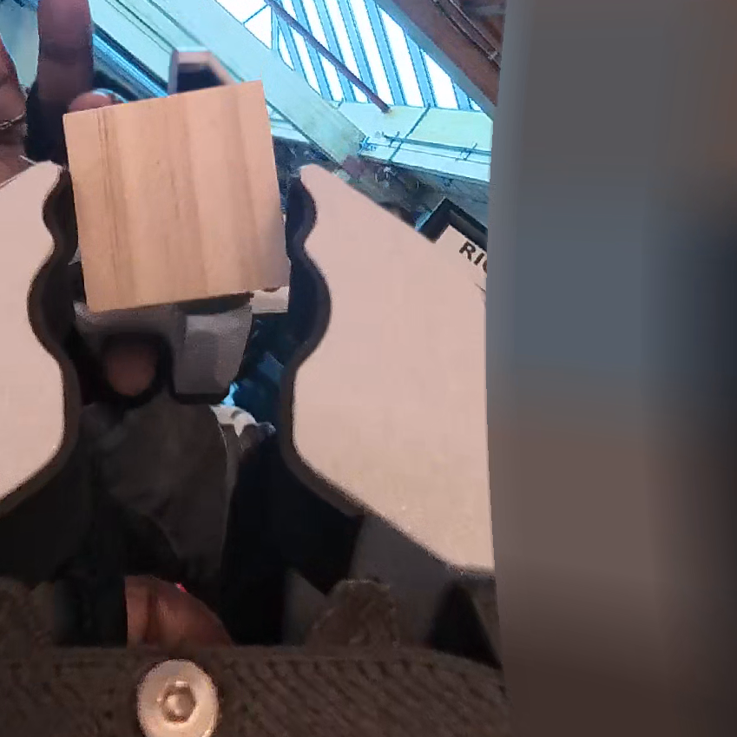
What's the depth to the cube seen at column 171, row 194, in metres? 0.120 metres
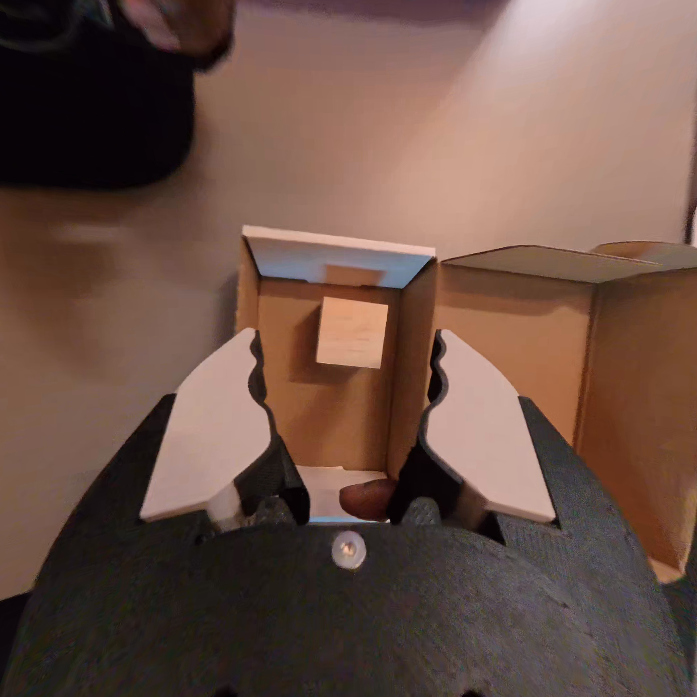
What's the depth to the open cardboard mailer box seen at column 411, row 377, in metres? 0.185 metres
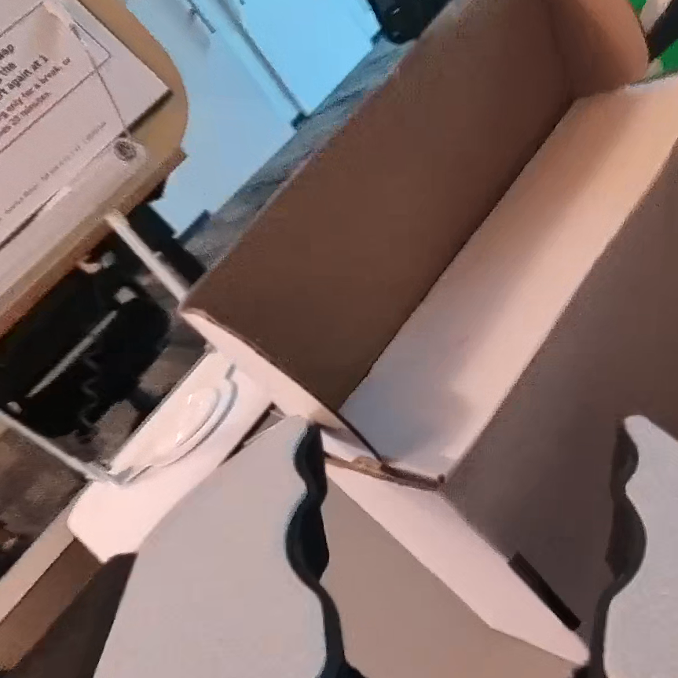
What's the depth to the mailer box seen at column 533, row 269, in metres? 0.165 metres
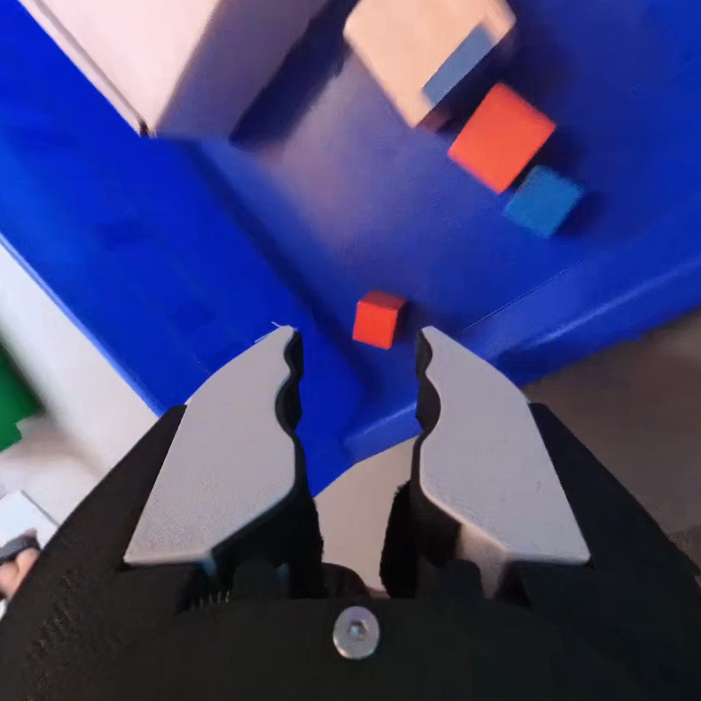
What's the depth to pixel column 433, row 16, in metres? 0.122 metres
